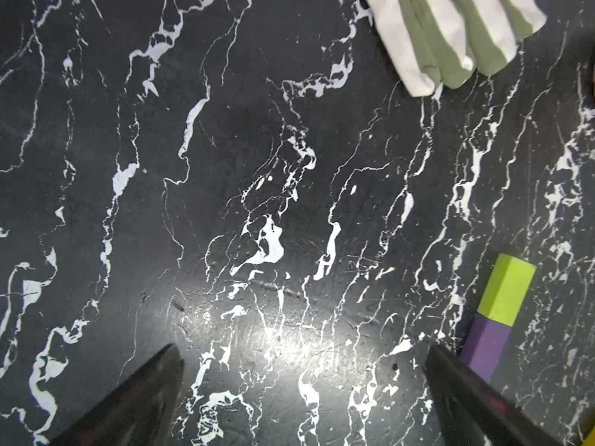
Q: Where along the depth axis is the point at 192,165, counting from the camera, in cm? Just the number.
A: 20.7
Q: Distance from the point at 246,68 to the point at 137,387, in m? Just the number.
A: 0.206
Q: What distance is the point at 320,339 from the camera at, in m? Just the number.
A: 0.235
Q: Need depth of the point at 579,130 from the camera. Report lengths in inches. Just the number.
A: 9.3
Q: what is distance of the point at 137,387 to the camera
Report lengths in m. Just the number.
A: 0.073
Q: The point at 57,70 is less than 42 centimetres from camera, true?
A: yes
